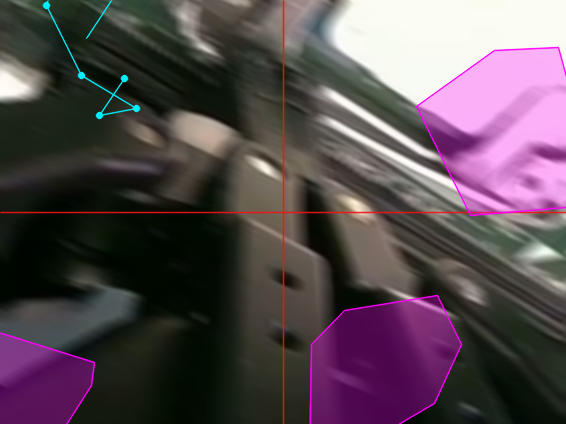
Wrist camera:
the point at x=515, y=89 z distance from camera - 150 millimetres
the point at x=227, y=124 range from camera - 140 millimetres
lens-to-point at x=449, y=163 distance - 162 millimetres
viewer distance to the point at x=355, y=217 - 125 millimetres
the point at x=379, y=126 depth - 160 millimetres
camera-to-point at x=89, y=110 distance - 107 millimetres
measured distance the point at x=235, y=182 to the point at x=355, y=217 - 23 millimetres
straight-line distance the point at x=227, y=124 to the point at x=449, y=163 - 47 millimetres
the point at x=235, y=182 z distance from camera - 111 millimetres
